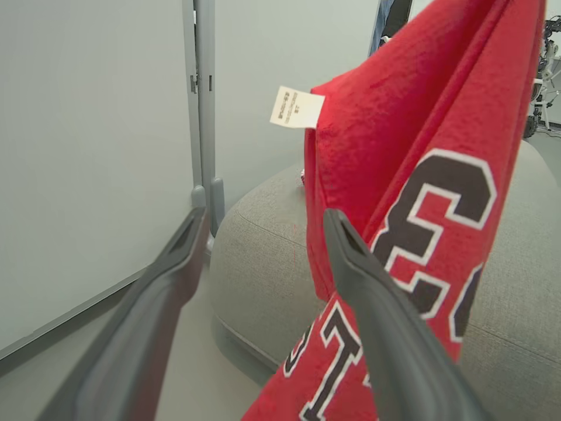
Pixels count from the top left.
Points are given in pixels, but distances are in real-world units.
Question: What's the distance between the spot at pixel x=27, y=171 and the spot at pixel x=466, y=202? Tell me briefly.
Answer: ~55.1 cm

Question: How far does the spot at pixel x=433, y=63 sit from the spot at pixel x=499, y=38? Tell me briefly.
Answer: 2.7 cm or so.

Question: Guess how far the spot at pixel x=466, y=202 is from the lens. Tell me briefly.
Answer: Depth: 13.5 cm.

